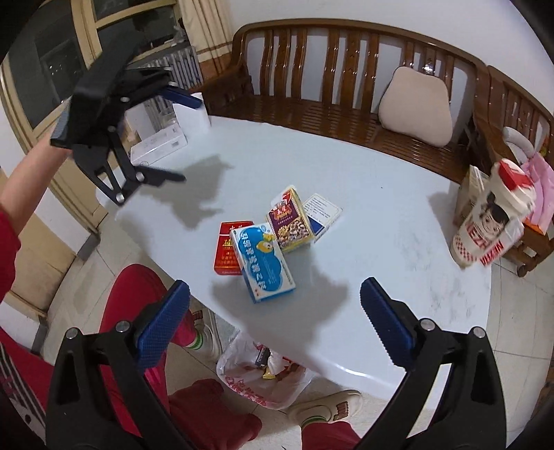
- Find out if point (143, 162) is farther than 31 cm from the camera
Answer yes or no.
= yes
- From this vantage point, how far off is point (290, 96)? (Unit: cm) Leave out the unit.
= 129.3
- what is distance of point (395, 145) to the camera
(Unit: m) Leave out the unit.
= 0.871
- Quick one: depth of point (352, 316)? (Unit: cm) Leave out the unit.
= 26.2
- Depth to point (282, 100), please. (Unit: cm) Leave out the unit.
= 127.8
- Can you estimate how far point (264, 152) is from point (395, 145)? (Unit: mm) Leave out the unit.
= 738
